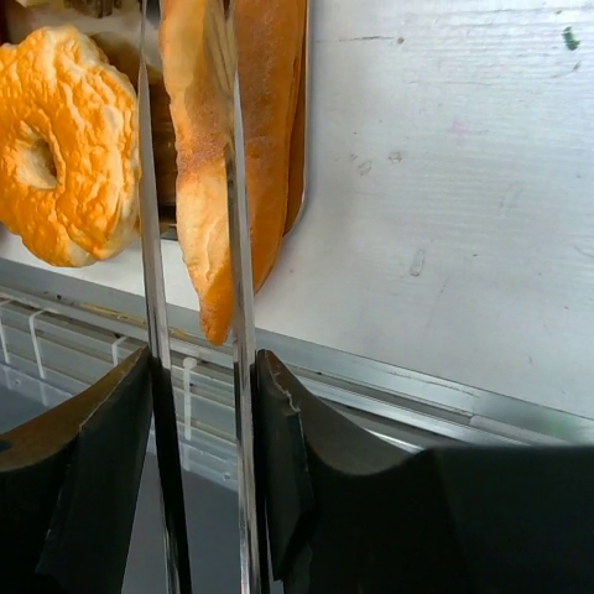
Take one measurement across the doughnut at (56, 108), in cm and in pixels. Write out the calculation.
Actual size ≈ 13.6 cm
Edge pixels: (52, 28), (64, 265)
Apparent size = √((64 - 52)² + (265 - 28)²) = 237 px
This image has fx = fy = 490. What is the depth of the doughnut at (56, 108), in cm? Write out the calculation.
Distance = focal length × actual size / apparent size = 490 × 13.6 / 237 = 28.1 cm
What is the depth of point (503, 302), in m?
0.219
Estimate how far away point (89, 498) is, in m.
0.079
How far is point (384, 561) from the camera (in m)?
0.044
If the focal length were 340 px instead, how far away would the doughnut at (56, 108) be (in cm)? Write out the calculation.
Distance = focal length × actual size / apparent size = 340 × 13.6 / 237 = 19.5 cm
